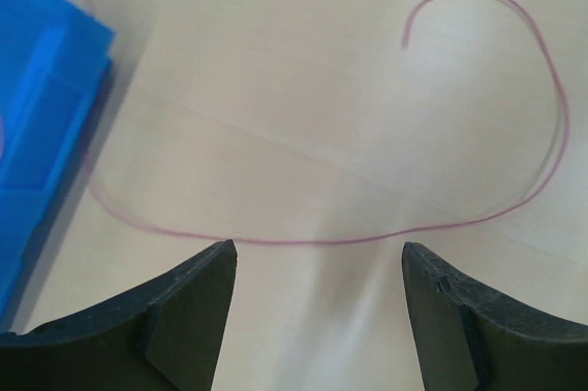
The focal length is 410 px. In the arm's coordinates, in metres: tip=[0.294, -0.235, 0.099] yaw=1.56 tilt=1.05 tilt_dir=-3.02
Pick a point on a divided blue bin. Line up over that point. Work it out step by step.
Divided blue bin: at (54, 46)
Where the gripper would land: (358, 253)
Error right in the image ≈ -0.153 m
Error up in the image ≈ 0.112 m
Image right, in the arm's axes = (cos(yaw), sin(yaw)) = (cos(1.56), sin(1.56)) = (0.011, 1.000)
Image up, in the arm's axes = (-sin(yaw), cos(yaw)) = (-1.000, 0.011)
Move = error right × image right + error up × image up = -0.153 × (0.011, 1.000) + 0.112 × (-1.000, 0.011) = (-0.114, -0.152) m
Goal = tip + move = (0.294, -0.235) + (-0.114, -0.152) = (0.180, -0.387) m
Length of the move = √((-0.114)² + (-0.152)²) = 0.190 m
Lined up before the move (within 0.02 m)? 0.190 ≥ 0.02, so no
